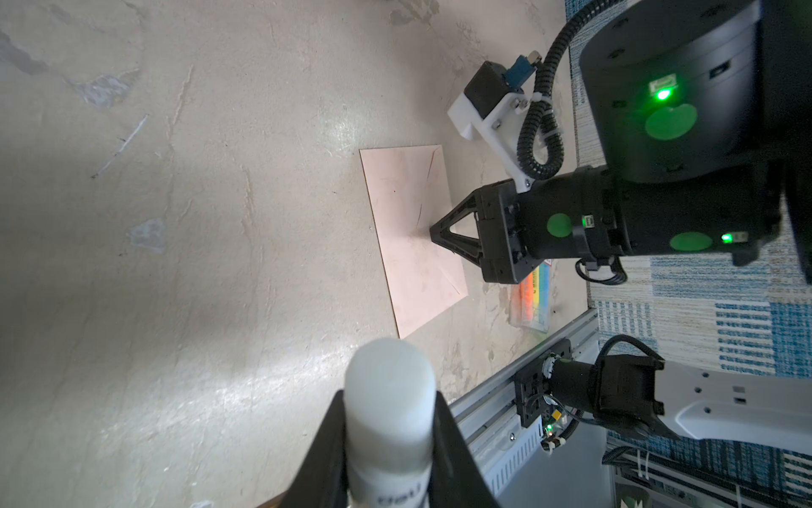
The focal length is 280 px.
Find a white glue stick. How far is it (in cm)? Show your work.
Pixel: (390, 385)
Endpoints: (346, 423), (432, 423)
Size in the image = 432 - 346 = 86 px
Actual size: about 2.0 cm
Depth = focal length * actual size / size in the image = 280 * 2.0 / 86 = 6.5 cm
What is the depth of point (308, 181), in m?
0.21
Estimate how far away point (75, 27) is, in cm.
13.7
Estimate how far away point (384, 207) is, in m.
0.26
